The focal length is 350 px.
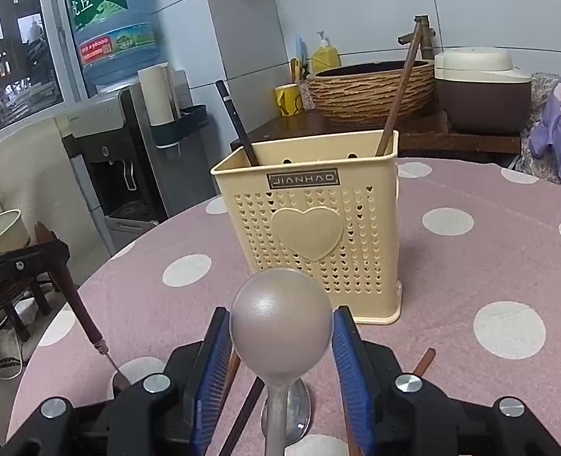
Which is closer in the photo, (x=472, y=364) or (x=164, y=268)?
(x=472, y=364)

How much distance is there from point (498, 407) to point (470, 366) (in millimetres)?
204

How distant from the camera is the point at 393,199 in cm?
24.1

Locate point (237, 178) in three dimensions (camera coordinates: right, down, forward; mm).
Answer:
(-33, -38, 268)

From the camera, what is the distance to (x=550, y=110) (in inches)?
23.15

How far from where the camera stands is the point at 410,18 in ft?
3.242

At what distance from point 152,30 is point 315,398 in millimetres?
1119

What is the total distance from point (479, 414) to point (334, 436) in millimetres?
176

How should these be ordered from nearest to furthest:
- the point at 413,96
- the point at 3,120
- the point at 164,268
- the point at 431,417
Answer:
the point at 431,417 → the point at 164,268 → the point at 413,96 → the point at 3,120

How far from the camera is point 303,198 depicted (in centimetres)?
25.8

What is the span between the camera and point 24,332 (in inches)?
21.31

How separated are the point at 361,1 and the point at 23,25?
1.218 metres

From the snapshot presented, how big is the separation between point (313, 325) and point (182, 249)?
42.2 cm

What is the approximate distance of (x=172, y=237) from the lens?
54.8 cm

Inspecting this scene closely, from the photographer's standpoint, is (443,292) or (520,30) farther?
(520,30)

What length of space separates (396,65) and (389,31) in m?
0.170

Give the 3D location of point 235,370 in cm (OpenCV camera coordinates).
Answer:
(-3.9, 12.3, 28.7)

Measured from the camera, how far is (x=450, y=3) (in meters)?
0.893

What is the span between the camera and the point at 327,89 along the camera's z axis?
858mm

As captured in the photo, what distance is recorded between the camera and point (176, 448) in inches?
2.59

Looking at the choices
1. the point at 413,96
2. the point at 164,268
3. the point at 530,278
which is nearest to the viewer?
the point at 530,278

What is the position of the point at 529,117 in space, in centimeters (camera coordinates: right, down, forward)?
(57.2, -25.3, 63.5)

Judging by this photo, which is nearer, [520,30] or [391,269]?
[391,269]
